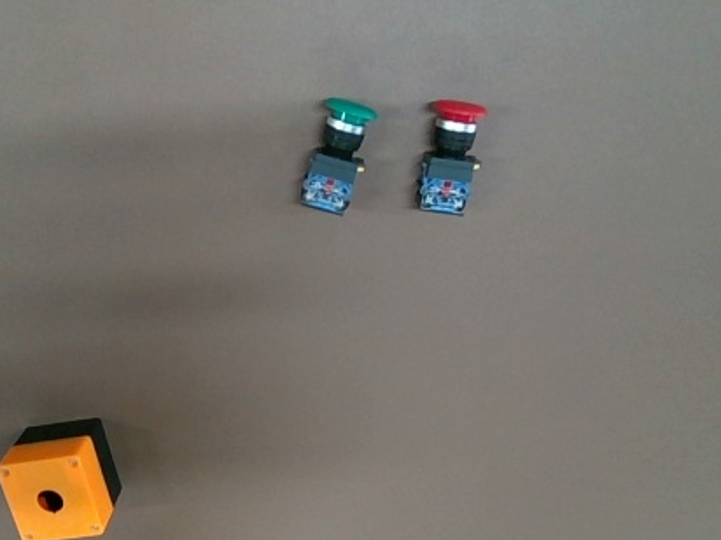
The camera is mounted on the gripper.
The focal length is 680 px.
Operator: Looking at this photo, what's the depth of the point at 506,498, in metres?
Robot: 0.62 metres or so.
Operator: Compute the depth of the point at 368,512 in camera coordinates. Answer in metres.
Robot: Somewhere near 0.62 metres.
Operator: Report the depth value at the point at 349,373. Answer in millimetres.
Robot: The camera is 575 millimetres from the point at 349,373.
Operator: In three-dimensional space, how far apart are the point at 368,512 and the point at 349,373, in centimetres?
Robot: The distance is about 14 centimetres.
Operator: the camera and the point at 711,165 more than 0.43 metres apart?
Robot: yes
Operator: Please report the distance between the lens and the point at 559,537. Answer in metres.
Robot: 0.64 metres or so.
